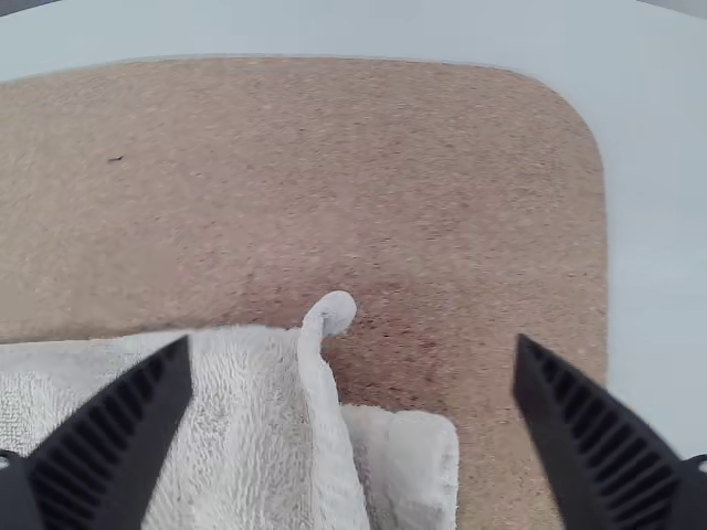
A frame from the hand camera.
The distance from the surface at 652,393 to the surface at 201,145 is 17.9 centimeters.
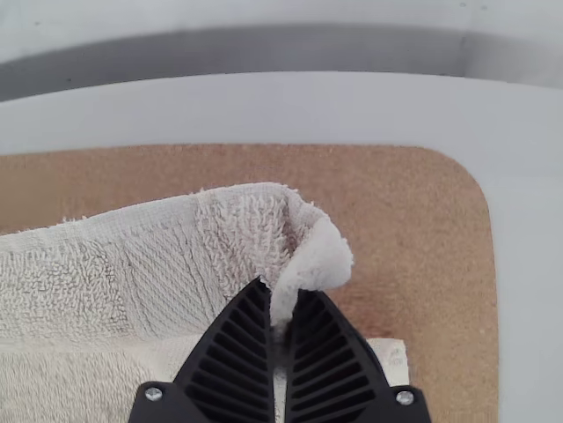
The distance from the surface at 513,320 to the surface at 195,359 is 17.6 centimeters.
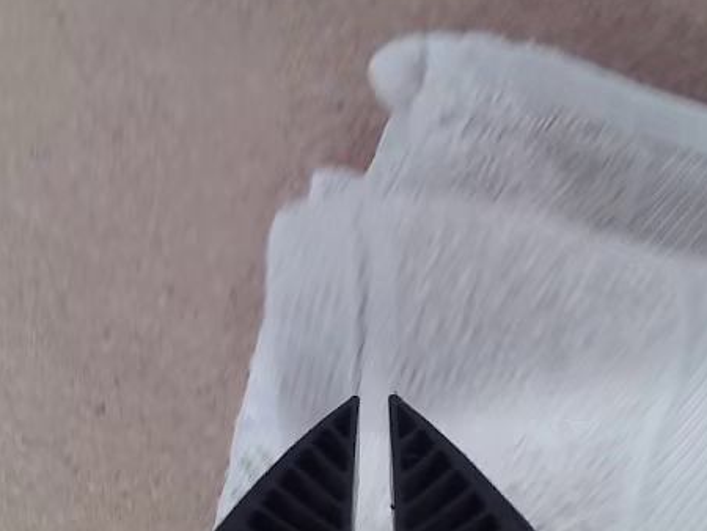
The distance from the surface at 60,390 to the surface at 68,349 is 1.1 centimeters.
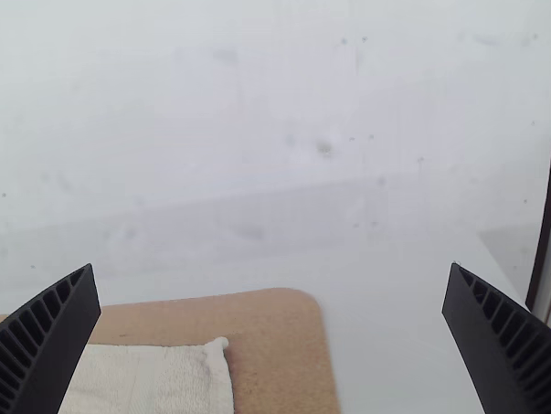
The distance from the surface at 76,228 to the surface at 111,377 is 47.5 centimeters.
